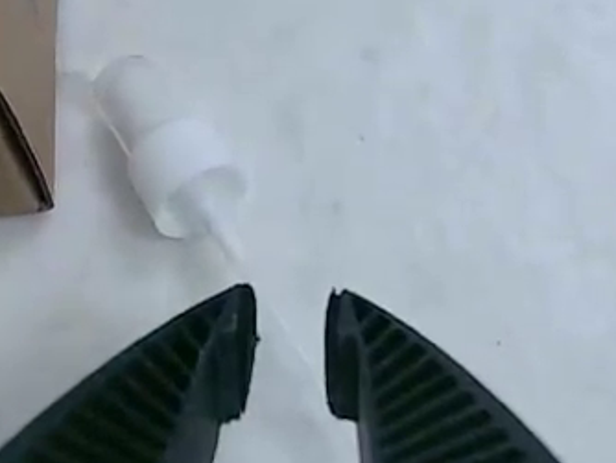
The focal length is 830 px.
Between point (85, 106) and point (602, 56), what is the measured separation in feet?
0.47

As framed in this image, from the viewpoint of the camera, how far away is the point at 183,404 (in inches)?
4.23

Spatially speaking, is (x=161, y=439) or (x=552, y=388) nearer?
(x=161, y=439)

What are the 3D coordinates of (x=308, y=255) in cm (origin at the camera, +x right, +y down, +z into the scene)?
(0.0, 0.6, 19.9)

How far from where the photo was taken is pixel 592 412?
187 mm

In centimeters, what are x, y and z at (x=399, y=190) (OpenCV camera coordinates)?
(2.3, -1.0, 21.0)

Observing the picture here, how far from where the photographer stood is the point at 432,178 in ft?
0.69

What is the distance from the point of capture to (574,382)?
19.0cm

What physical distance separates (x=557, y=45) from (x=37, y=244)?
0.15m

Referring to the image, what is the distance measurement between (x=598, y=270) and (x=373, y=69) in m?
0.08

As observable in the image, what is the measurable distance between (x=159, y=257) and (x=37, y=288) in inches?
1.12

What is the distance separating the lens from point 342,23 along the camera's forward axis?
0.768ft

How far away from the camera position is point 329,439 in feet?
0.59

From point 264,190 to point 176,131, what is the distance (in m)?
0.03

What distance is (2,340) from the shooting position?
0.19 metres

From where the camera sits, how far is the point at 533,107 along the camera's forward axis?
22.4 centimetres

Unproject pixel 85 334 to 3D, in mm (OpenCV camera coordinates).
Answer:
(-50, 23, 189)

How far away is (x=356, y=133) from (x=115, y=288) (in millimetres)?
73

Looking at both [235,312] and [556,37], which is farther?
[556,37]

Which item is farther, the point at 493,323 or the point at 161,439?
the point at 493,323

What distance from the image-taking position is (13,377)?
18.4cm
